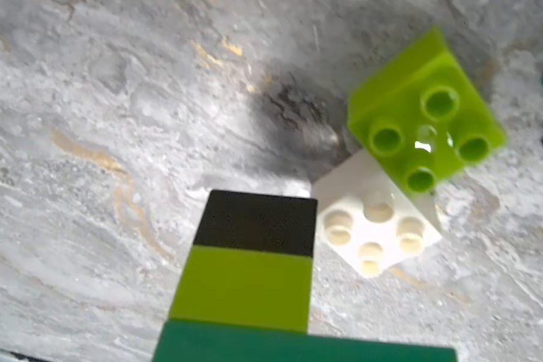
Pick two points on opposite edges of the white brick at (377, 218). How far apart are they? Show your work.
Physical span ≈ 3.7 cm
Opposite edges: (340, 165), (406, 259)
Span in pixels = √((406 - 340)² + (259 - 165)²) = 115 px
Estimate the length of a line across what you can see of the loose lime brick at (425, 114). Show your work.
Physical span ≈ 3.1 cm
Opposite edges: (368, 151), (473, 84)
Span in pixels = √((473 - 368)² + (151 - 84)²) = 125 px
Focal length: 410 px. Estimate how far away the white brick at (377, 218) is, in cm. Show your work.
Depth = focal length · physical span / span in pixels = 410 · 3.7 / 115 = 13.2 cm
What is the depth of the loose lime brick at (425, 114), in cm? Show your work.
Depth = focal length · physical span / span in pixels = 410 · 3.1 / 125 = 10.2 cm
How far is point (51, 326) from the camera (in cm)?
22.2
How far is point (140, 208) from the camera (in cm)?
16.4
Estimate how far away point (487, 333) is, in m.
0.19
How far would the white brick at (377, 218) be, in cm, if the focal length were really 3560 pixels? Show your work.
Depth = focal length · physical span / span in pixels = 3560 · 3.7 / 115 = 114.5 cm
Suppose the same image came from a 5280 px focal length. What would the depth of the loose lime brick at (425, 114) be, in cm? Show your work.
Depth = focal length · physical span / span in pixels = 5280 · 3.1 / 125 = 130.9 cm
